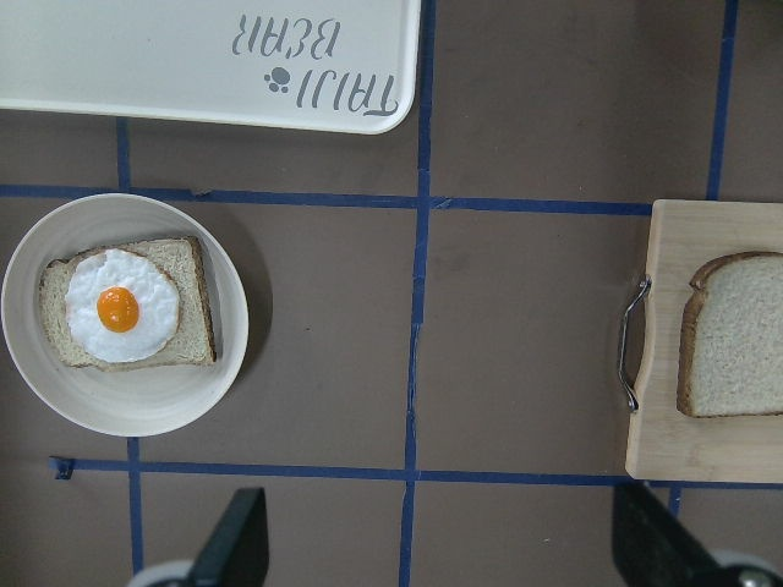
Operator: Width of the egg slice at 120,299 please.
Robot: 92 millimeters
Operator: How distant is the bread at 175,256 from the egg slice at 120,299?
Robot: 54 millimeters
